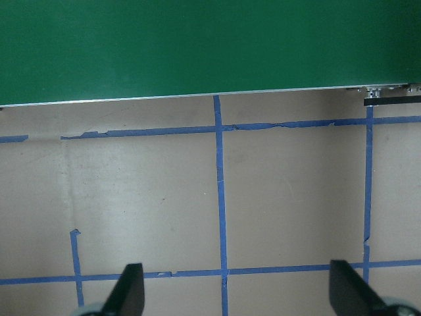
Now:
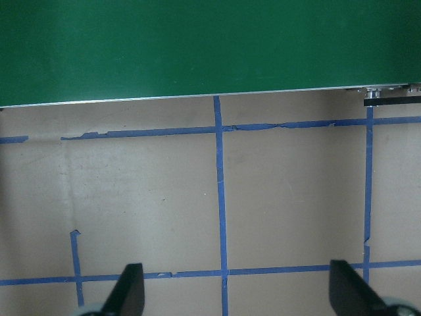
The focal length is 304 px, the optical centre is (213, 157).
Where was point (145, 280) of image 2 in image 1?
[145, 279]
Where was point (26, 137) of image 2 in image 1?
[26, 137]
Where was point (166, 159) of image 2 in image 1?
[165, 159]
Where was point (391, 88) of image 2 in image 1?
[391, 88]
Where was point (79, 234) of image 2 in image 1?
[79, 233]
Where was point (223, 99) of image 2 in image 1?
[223, 99]
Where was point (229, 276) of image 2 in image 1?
[229, 276]
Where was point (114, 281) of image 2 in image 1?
[114, 280]
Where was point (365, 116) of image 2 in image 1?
[365, 116]
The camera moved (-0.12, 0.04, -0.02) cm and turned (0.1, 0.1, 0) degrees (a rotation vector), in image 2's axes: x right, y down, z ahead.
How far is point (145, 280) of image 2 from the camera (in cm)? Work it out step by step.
Match in image 1: (145, 279)
Lens distortion: small
Without the rotation = (145, 279) rotated by (-0.1, -0.1, 0) degrees = (144, 280)
Shift in x = 144 - 145 = -1 px, too small to triangulate
Estimated depth: about 54.4 cm
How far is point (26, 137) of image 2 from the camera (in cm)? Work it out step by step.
Match in image 1: (26, 137)
Lens distortion: small
Without the rotation = (26, 137) rotated by (-0.1, -0.1, 0) degrees = (25, 138)
Shift in x = 25 - 26 = -1 px, too small to triangulate
Estimated depth: about 51.0 cm
